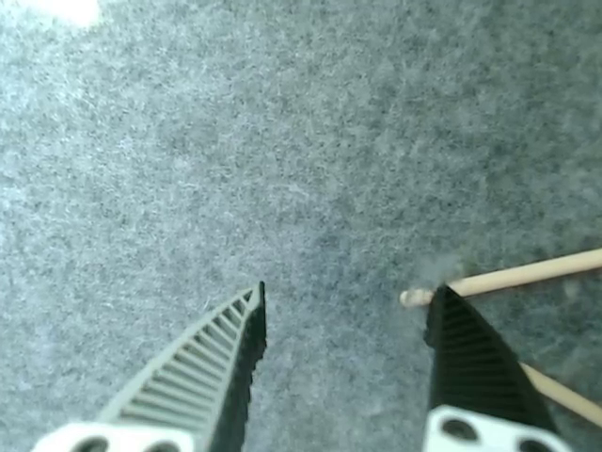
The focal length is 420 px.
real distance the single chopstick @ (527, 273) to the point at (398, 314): 4.4cm.
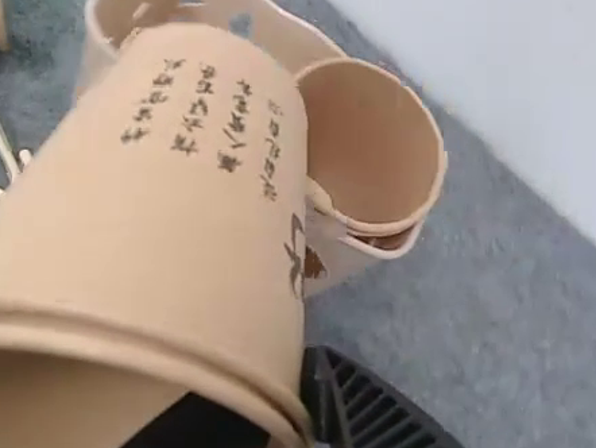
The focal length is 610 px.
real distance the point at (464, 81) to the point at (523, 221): 13.3cm.
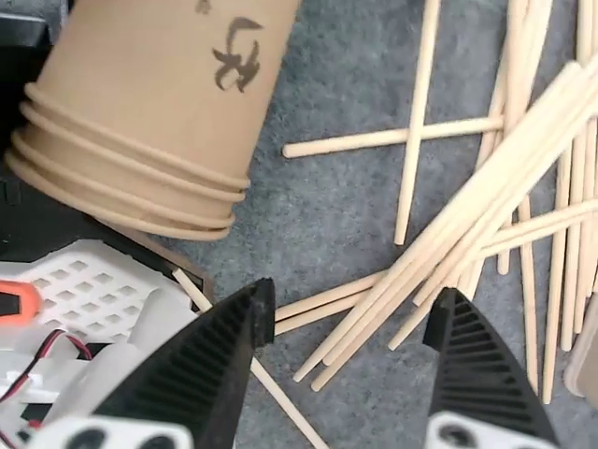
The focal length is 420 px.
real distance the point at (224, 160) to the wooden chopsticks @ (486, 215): 13.2cm.
